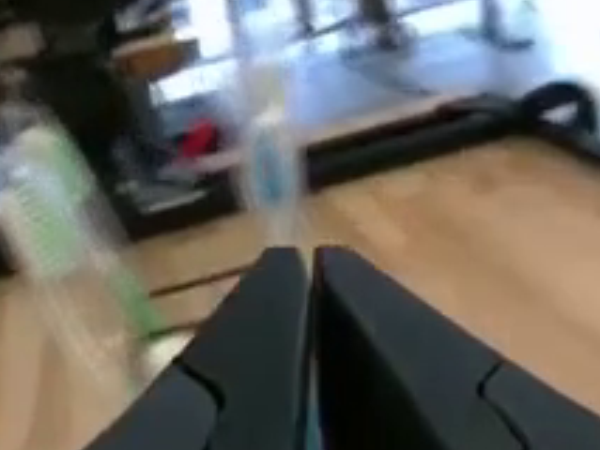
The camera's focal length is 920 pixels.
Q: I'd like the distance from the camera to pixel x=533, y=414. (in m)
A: 0.070 m
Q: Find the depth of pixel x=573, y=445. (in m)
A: 0.066 m
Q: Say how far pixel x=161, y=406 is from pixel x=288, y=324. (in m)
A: 0.019 m
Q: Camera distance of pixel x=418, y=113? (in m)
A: 0.842 m
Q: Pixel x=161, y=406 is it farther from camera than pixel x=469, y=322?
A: No
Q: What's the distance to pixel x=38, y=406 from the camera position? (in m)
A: 0.527 m
